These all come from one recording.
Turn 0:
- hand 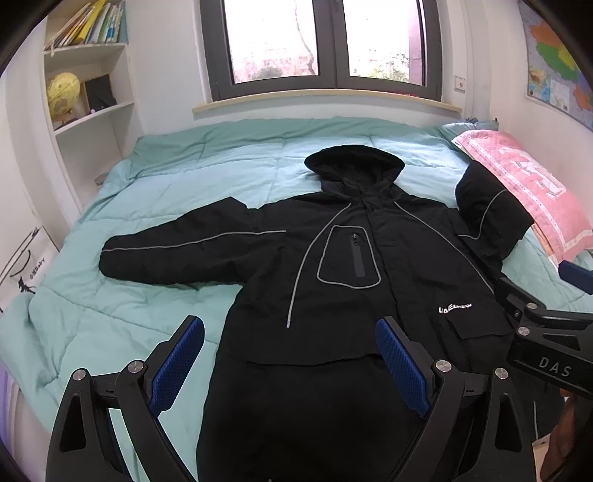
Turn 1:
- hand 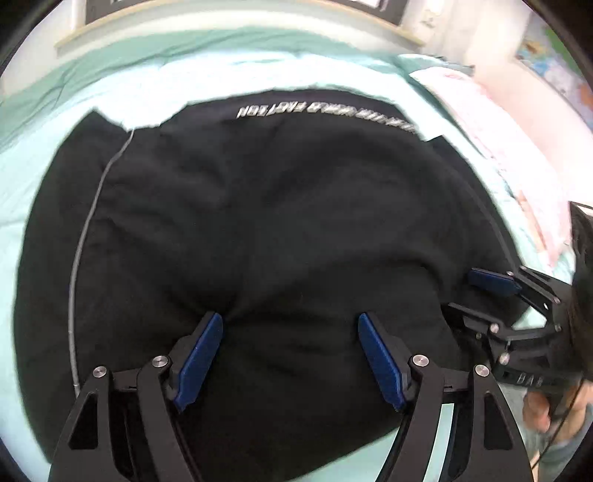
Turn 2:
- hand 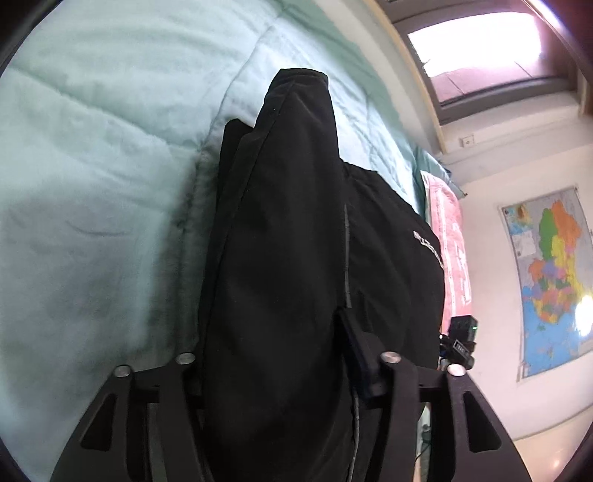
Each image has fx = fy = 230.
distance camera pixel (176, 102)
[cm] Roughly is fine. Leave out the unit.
11
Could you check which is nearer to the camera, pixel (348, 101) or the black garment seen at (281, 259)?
black garment seen at (281, 259)
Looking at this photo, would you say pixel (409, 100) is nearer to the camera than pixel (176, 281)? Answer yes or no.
No
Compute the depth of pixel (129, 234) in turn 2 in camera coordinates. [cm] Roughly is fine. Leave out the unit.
8
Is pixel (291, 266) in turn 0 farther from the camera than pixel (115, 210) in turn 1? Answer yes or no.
Yes
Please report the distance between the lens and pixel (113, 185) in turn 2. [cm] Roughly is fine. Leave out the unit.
8
